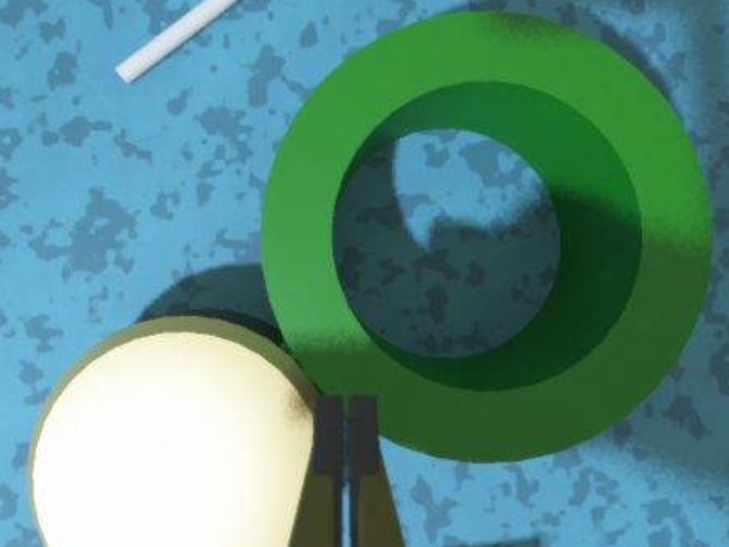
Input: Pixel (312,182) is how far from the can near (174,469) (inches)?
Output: Looks like 3.3 inches.
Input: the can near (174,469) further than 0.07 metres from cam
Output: Yes.
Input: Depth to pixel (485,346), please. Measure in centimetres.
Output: Roughly 18.5 centimetres.
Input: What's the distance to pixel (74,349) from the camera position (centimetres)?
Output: Roughly 17.6 centimetres.
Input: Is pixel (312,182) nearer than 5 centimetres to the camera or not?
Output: No.
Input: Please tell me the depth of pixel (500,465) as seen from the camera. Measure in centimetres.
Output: 18.6 centimetres or so.
